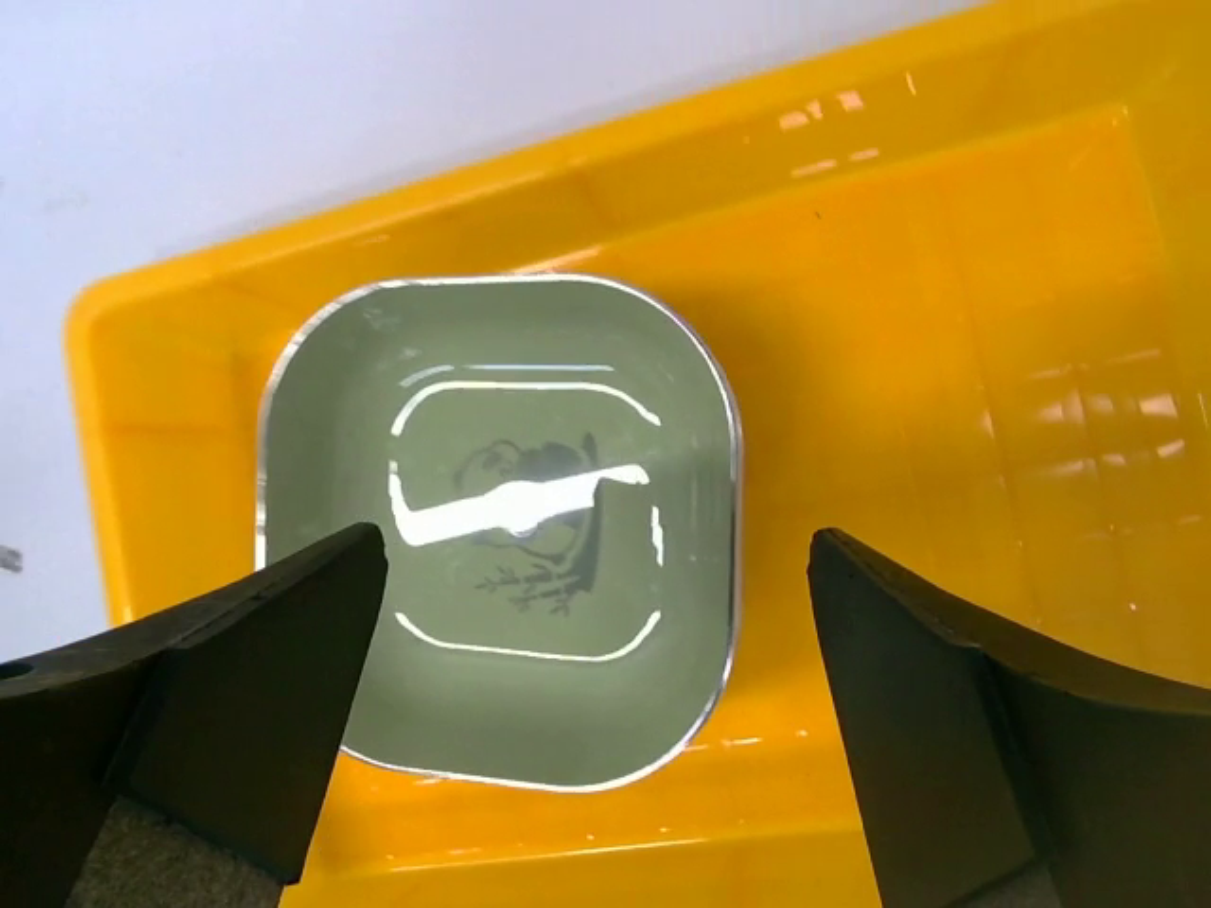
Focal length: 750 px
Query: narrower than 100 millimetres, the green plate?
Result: No.
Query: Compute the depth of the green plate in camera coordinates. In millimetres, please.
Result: 237 millimetres.
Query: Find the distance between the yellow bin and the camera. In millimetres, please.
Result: 248 millimetres.
